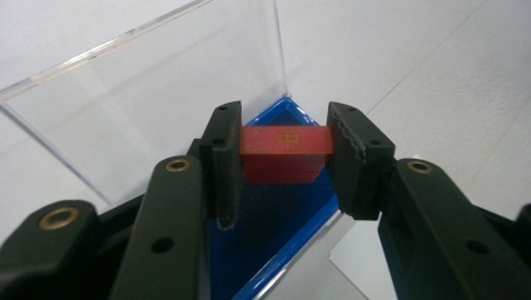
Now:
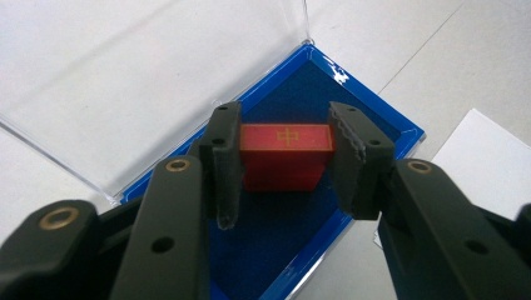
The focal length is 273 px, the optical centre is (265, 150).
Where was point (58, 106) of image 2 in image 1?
[80, 134]
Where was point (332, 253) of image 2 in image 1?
[296, 264]
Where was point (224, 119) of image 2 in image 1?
on the gripper
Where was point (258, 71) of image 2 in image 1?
[246, 115]
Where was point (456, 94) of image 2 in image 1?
[403, 142]
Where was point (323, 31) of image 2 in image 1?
[301, 85]
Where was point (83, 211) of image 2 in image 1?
on the gripper
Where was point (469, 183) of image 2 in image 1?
hidden
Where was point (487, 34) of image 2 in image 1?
[431, 95]
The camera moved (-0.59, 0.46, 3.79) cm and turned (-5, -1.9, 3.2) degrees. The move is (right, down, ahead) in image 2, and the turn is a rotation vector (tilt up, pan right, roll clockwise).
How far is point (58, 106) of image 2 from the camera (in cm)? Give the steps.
Same point in image 1: (80, 134)
Lens distortion: small
With the camera's turn undone = (80, 134) rotated by (5, 1.9, -3.2) degrees = (90, 121)
Parallax in x = 90 - 58 = 32 px
Pixels from centre = 90 - 265 = -175 px
Depth = (focal length · move right - pixels from centre · move ahead) / parallax = (273 · (-0.59) - (-175) · 3.79) / 32 = (-161.07 - (-663.25)) / 32 = 502.18 / 32 = 15.7 cm
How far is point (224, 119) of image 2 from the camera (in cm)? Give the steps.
Same point in image 1: it moves with the camera, so can't triangulate
Depth by eye ≈ 9.5 cm
